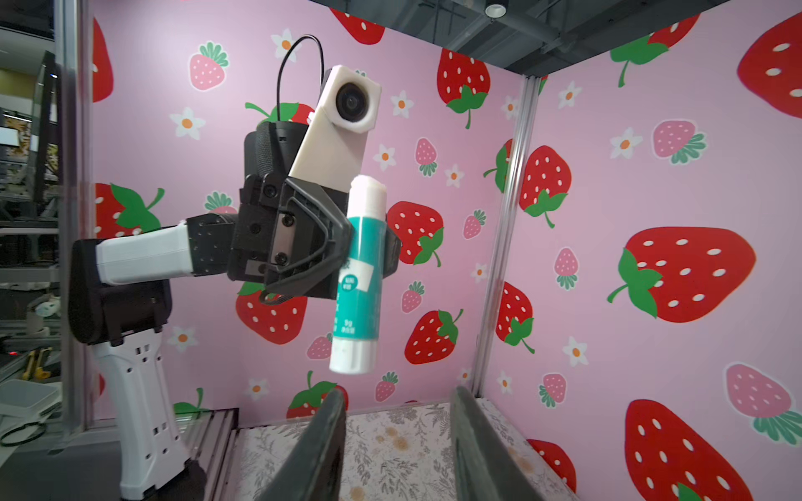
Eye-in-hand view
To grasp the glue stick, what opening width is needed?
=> about 0.022 m
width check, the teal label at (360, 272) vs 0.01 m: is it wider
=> yes
